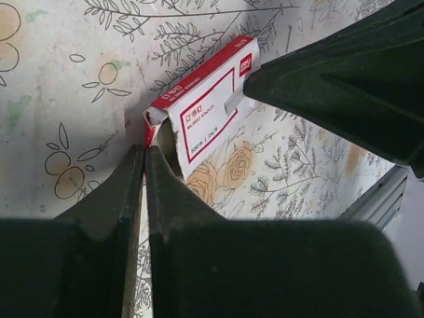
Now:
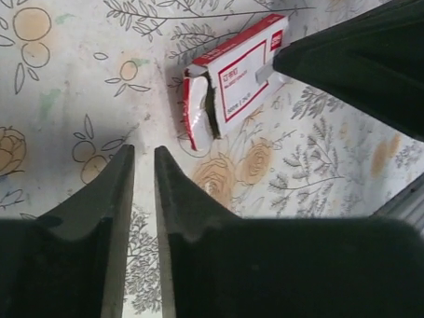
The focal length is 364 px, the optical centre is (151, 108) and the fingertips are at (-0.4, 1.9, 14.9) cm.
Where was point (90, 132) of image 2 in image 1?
[65, 142]
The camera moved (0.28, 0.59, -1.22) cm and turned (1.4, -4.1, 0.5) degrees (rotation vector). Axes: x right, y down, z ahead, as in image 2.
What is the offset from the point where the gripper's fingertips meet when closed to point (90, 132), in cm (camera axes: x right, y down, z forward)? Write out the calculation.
Match in image 1: (65, 142)
Lens distortion: small
With the camera's turn undone = (65, 142) rotated by (-1.4, 4.1, -0.5) degrees = (92, 151)
Disparity in y = 151 - 132 = 19 px
Pixels from centre = 151 - 108 = 43 px
Depth = (focal length * move down - pixels from centre * move ahead) / disparity = (364 * 0.59 - 43 * (-1.22)) / 19 = (214.76 - (-52.46)) / 19 = 267.22 / 19 = 14.1 cm
Right of the camera = (x - centre x) * depth / focal length = (90 - 151) * 14.1 / 364 = -2.4 cm
Down from the camera = (y - centre y) * depth / focal length = (132 - 108) * 14.1 / 364 = 0.9 cm
From the fingertips = (right, down, depth) - fingertips = (-2.4, 0.9, 14.1) - (-0.4, 1.9, 14.9) = (-2.0, -1.0, -0.8) cm
Would closing now pinch that exact spot? maybe
